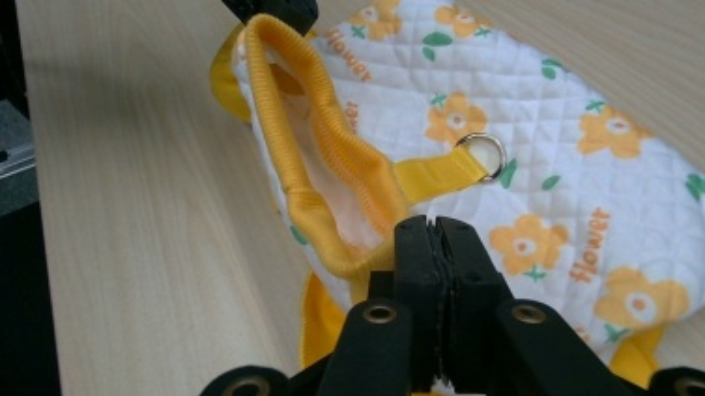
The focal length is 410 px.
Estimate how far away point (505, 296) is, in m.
0.07
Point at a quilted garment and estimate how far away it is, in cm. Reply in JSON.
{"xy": [619, 240], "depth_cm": 14.6}
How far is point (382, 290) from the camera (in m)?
0.09
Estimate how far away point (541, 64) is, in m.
0.18
